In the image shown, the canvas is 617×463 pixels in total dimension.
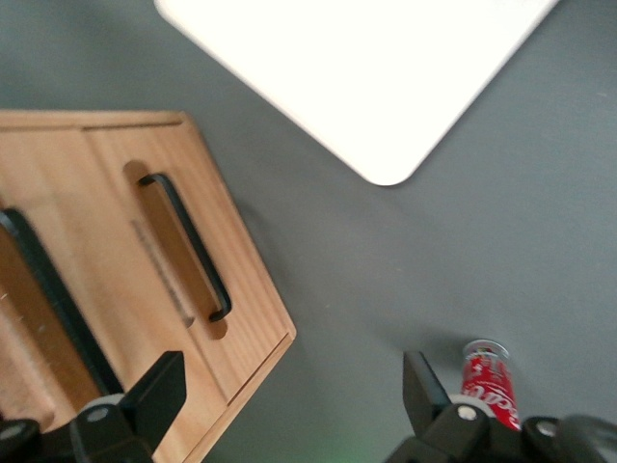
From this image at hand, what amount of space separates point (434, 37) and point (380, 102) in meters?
0.08

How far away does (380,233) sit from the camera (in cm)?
44.6

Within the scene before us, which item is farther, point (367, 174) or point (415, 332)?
point (415, 332)

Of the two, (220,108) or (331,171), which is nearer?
(331,171)

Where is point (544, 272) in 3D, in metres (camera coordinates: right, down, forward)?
(0.245, 0.043, 0.391)

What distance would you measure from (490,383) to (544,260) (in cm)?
13.9

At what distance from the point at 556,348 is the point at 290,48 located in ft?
1.47

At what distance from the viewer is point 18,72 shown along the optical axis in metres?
0.59

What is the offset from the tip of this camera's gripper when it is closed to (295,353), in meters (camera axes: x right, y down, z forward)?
(-0.017, 0.128, 0.399)

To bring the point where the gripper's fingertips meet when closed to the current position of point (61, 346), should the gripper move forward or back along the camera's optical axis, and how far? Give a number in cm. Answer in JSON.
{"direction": "forward", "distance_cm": 10.9}

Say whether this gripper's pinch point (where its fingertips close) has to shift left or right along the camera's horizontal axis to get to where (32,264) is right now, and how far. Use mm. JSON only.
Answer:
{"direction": "left", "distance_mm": 175}

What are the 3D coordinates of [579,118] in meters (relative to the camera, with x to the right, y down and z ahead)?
(0.245, -0.105, 0.338)

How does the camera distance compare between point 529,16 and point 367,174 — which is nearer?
point 529,16

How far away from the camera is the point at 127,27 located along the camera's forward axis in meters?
0.49

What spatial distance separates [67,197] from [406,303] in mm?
376

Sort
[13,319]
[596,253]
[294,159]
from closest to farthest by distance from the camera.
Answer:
[13,319] → [596,253] → [294,159]

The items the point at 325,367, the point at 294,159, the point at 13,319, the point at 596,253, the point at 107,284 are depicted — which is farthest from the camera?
the point at 325,367

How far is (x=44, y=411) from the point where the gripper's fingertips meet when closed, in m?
0.21

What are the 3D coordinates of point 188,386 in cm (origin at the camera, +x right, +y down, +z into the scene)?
(-11.8, 14.6, 34.8)

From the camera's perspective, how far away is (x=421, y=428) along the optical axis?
10.9cm

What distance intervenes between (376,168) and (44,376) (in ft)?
1.15

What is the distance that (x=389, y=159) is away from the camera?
410mm

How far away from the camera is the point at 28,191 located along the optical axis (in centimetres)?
28.8

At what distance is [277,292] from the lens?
1.739 ft

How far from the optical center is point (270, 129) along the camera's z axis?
0.46 m

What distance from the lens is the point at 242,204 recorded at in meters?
0.51

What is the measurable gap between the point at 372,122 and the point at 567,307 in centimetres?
28.8
